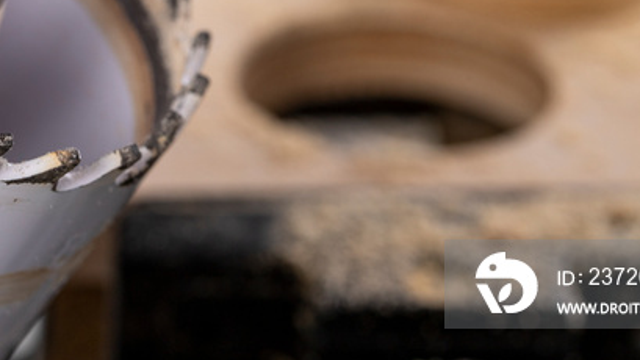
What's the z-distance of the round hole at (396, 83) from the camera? ~27.6 centimetres
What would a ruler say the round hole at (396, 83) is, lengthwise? ~4.1 centimetres
